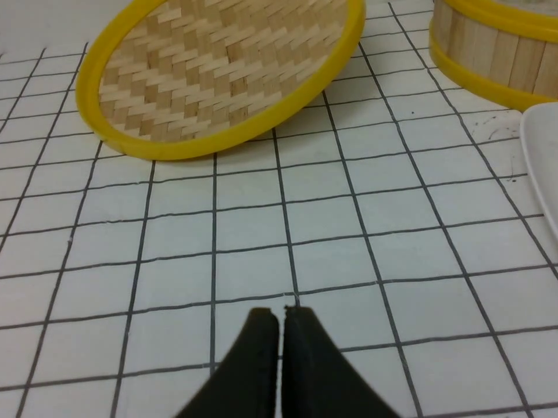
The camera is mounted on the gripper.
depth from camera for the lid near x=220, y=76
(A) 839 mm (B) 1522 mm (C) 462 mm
(C)

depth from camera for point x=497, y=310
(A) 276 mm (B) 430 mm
(A)

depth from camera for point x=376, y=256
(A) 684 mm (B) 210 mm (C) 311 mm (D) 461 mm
(C)

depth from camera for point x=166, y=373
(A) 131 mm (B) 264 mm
(B)

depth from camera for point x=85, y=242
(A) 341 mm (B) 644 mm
(A)

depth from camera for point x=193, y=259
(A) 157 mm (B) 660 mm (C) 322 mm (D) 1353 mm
(C)

